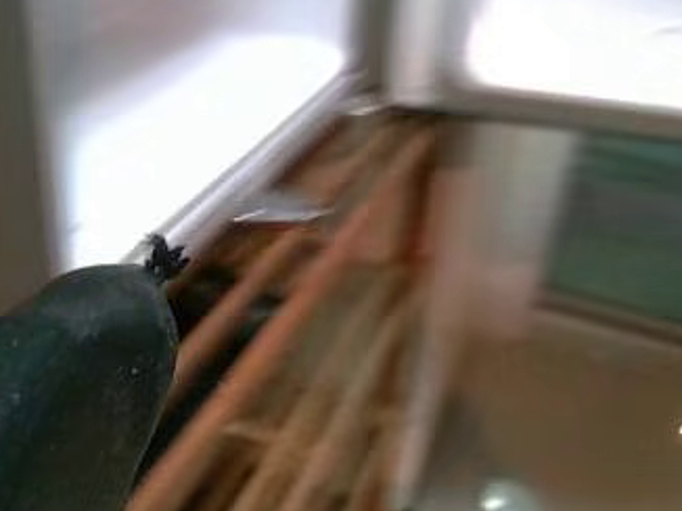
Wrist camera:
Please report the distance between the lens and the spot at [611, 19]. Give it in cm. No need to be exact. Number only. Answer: 61
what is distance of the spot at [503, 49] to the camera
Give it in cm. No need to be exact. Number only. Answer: 61
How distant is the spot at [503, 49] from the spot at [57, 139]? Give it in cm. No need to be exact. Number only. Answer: 38
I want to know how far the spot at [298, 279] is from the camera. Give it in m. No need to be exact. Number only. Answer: 0.52
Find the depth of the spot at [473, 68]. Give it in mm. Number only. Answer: 631
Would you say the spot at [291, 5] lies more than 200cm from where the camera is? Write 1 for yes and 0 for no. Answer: 0
